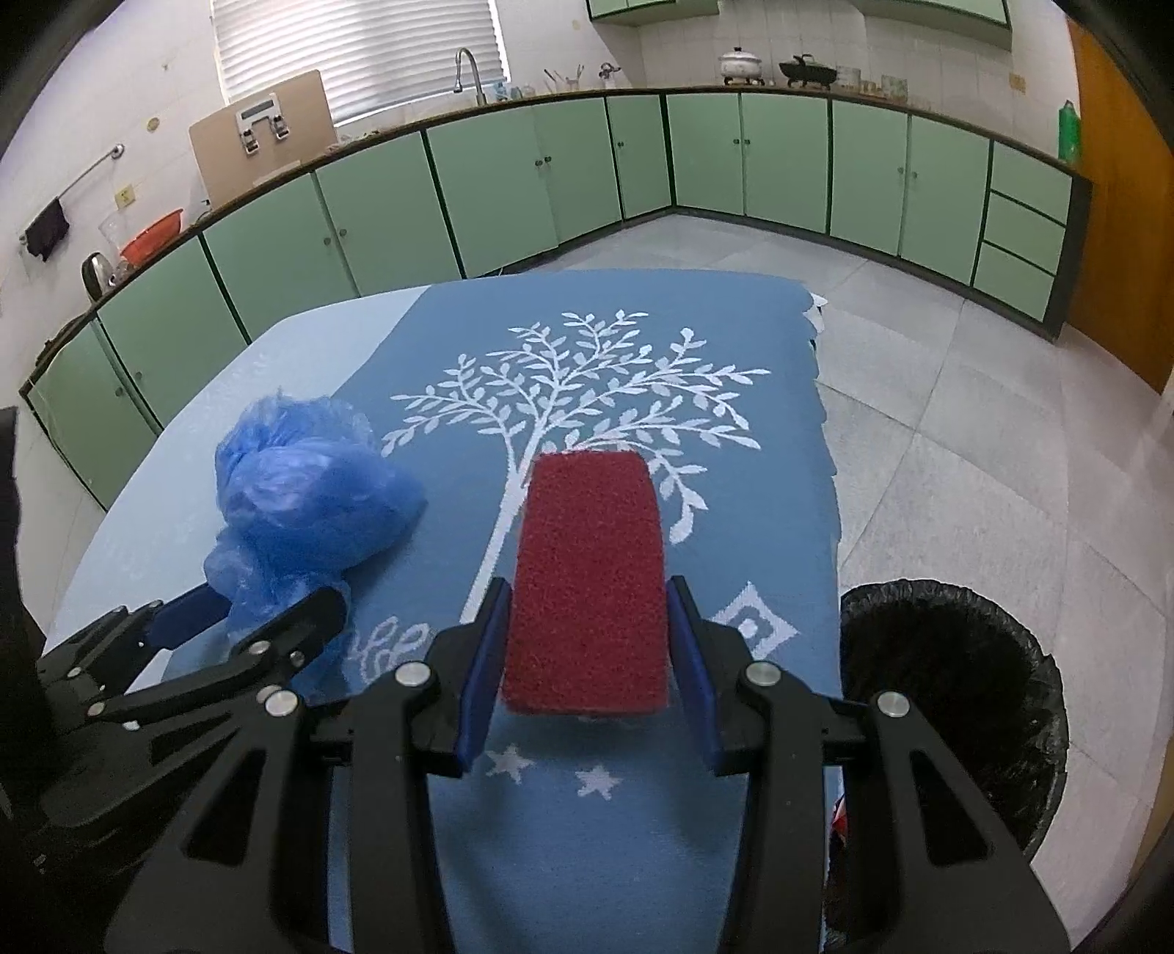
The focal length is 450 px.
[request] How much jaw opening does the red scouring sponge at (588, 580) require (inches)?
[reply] The red scouring sponge at (588, 580): about 1.6 inches.
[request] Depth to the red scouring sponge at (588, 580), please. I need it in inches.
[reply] The camera is 4.5 inches from the red scouring sponge at (588, 580).
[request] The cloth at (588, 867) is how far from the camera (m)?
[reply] The cloth at (588, 867) sits about 0.087 metres away.
